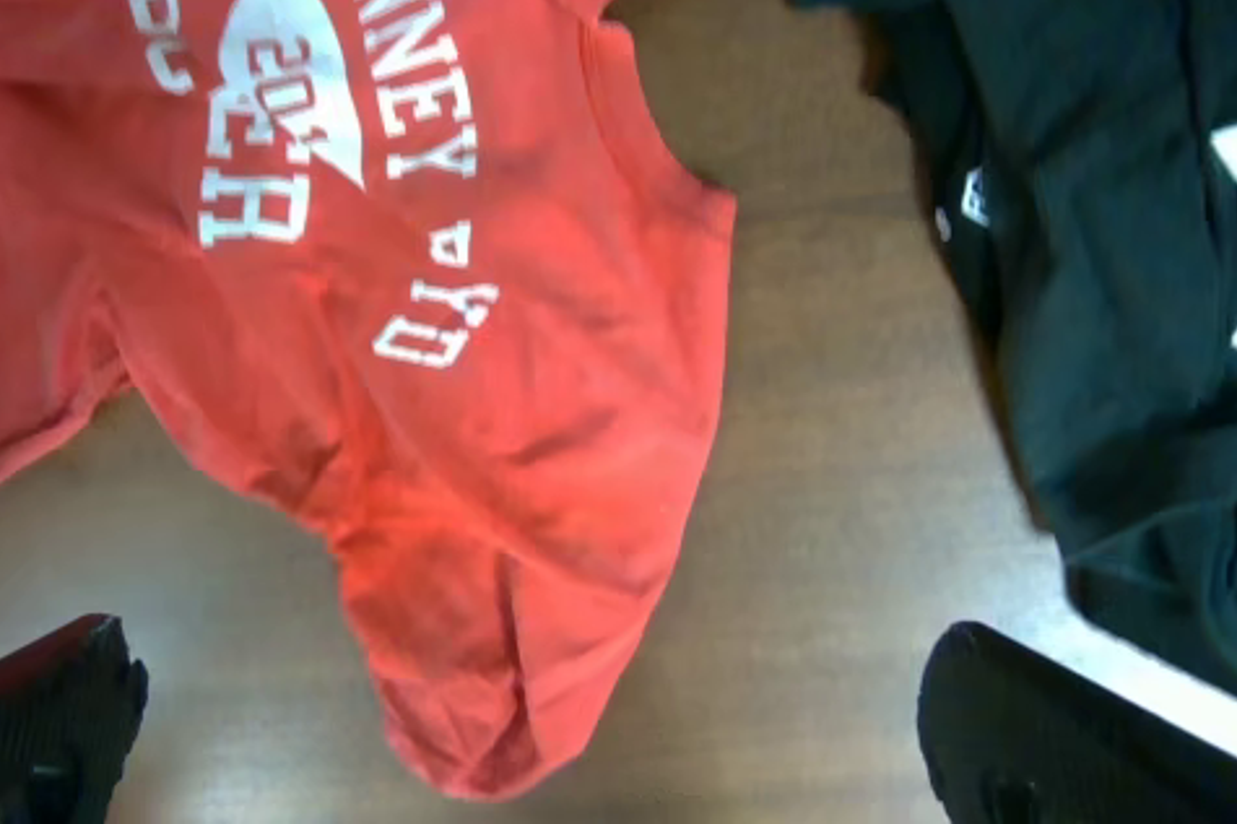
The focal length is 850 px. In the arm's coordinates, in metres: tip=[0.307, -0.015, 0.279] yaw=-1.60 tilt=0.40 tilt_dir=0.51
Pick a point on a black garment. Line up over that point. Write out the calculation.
Black garment: at (1116, 19)
Going straight down, the gripper lands at: (665, 383)
Gap right in the picture ~ 0.155 m
Gap up in the picture ~ 0.135 m
Picture right, in the arm's axes = (cos(yaw), sin(yaw)) = (cos(-1.60), sin(-1.60)) = (-0.029, -1.000)
Picture up, in the arm's axes = (-sin(yaw), cos(yaw)) = (1.000, -0.029)
Move = gap right * picture right + gap up * picture up = 0.155 * (-0.029, -1.000) + 0.135 * (1.000, -0.029) = (0.131, -0.159) m
New position = tip + move = (0.307, -0.015) + (0.131, -0.159) = (0.438, -0.174) m
Distance to move = sqrt(0.131**2 + (-0.159)**2) = 0.206 m
Lined up before the move (within 0.02 m)? 0.206 >= 0.02, so no
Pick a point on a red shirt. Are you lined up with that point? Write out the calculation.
Red shirt: at (209, 146)
Going straight down, the gripper lands at: (665, 383)
Gap right in the picture ~ -0.211 m
Gap up in the picture ~ 0.104 m
Picture right, in the arm's axes = (cos(yaw), sin(yaw)) = (cos(-1.60), sin(-1.60)) = (-0.029, -1.000)
Picture up, in the arm's axes = (-sin(yaw), cos(yaw)) = (1.000, -0.029)
Move = gap right * picture right + gap up * picture up = -0.211 * (-0.029, -1.000) + 0.104 * (1.000, -0.029) = (0.110, 0.208) m
New position = tip + move = (0.307, -0.015) + (0.110, 0.208) = (0.417, 0.193) m
Distance to move = sqrt(0.110**2 + 0.208**2) = 0.235 m
Lined up (within 0.02 m)? 0.235 >= 0.02, so no
